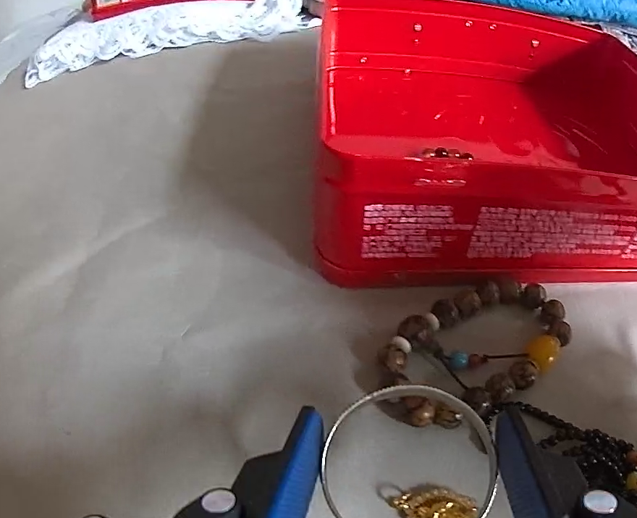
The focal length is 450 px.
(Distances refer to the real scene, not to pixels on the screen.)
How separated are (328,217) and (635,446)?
15.8 centimetres

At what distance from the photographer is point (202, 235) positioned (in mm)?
217

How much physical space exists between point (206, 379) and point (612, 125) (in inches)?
14.06

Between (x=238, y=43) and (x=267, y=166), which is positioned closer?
(x=267, y=166)

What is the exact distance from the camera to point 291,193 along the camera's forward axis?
23.7 cm

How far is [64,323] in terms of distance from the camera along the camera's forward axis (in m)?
0.185

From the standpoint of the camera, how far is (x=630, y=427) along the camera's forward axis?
0.141 m

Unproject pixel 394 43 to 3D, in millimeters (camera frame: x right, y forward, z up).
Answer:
(54, 328, 176)

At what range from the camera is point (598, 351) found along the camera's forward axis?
167 millimetres

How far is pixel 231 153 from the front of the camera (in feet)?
0.864

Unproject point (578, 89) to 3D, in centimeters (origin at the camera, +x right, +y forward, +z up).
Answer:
(22.6, 33.6, 16.4)

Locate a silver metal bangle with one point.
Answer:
(408, 473)

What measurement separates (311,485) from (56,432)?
0.388 feet

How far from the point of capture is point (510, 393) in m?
0.151

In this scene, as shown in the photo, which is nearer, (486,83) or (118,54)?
(486,83)

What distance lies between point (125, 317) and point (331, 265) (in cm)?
9.5

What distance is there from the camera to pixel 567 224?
165 mm
